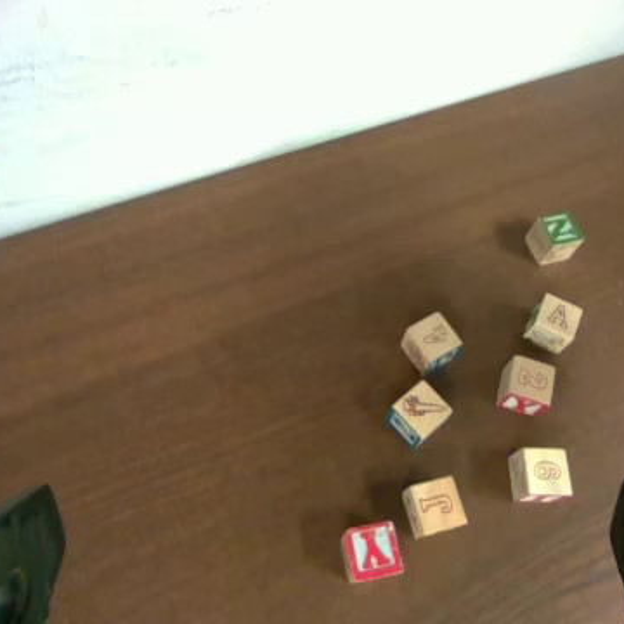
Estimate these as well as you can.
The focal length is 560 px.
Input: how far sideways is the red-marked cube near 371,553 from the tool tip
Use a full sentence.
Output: In the left-right direction, the red-marked cube near 371,553 is displaced from the claw by 1.9 cm to the right.
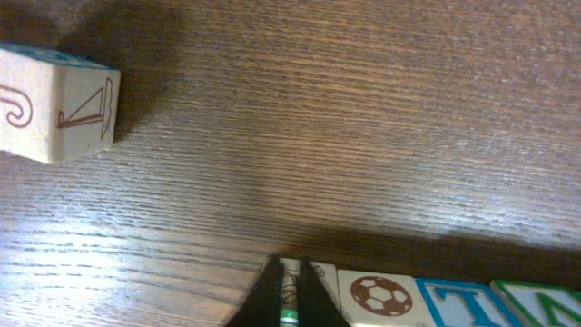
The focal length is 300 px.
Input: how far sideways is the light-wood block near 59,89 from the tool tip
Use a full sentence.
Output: In the left-right direction, the light-wood block near 59,89 is displaced from the claw by 6.6 cm to the left.
